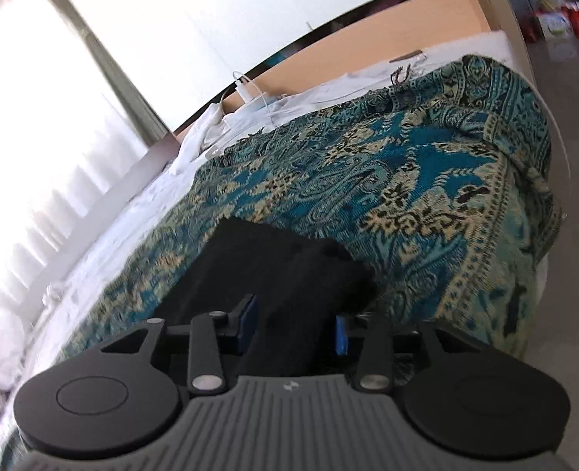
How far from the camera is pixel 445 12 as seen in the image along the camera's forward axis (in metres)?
0.37

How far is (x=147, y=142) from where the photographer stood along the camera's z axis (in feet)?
4.95

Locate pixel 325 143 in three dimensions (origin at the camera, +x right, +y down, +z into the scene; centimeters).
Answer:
(4.2, -10.7, 32.1)

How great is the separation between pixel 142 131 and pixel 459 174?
68.77 inches

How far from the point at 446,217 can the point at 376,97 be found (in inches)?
9.03

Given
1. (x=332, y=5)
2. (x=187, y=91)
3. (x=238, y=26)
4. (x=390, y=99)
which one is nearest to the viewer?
(x=390, y=99)

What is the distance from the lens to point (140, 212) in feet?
3.01

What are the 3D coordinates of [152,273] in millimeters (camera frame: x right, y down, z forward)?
(-206, 57, 394)

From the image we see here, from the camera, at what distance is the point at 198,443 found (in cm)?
3.9

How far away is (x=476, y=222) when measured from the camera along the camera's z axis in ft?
0.42

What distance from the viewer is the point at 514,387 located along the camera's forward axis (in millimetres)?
44

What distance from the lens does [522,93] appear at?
176mm

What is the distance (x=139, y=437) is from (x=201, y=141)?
979 millimetres

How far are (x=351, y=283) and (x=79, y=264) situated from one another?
5.190ft

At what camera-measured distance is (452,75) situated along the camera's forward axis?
236mm

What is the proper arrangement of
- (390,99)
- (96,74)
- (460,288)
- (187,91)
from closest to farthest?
(460,288), (390,99), (187,91), (96,74)

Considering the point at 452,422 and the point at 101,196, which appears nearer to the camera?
the point at 452,422

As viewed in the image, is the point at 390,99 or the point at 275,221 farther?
the point at 390,99

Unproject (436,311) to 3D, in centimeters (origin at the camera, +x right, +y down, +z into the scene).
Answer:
(6.5, 3.4, 11.3)

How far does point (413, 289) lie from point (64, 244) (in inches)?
68.30

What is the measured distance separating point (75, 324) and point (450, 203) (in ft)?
2.43

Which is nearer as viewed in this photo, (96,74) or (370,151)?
(370,151)

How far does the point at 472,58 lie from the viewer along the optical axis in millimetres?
209
